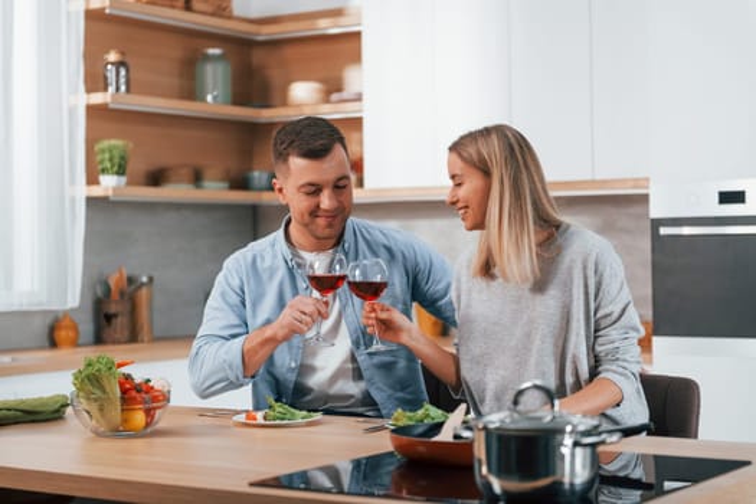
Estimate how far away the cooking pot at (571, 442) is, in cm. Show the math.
Endpoints: (473, 427), (649, 427)
Real span ≈ 24.7 cm
Span in pixels = 649 - 473 = 176 px
Focal length ≈ 1330 px
Depth = focal length × real span / span in pixels = 1330 × 24.7 / 176 = 186.7 cm
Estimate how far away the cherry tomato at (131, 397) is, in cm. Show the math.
Endpoints: (121, 400), (143, 400)
Real span ≈ 4.7 cm
Span in pixels = 143 - 121 = 22 px
Depth = focal length × real span / span in pixels = 1330 × 4.7 / 22 = 284.1 cm
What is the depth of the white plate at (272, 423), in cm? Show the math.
Endpoints: (231, 418), (319, 421)
Real span ≈ 18.8 cm
Span in pixels = √((319 - 231)² + (421 - 418)²) = 88 px
Depth = focal length × real span / span in pixels = 1330 × 18.8 / 88 = 284.1 cm
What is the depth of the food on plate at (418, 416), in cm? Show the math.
Endpoints: (390, 420), (448, 414)
Real span ≈ 11.2 cm
Span in pixels = √((448 - 390)² + (420 - 414)²) = 58 px
Depth = focal length × real span / span in pixels = 1330 × 11.2 / 58 = 256.8 cm
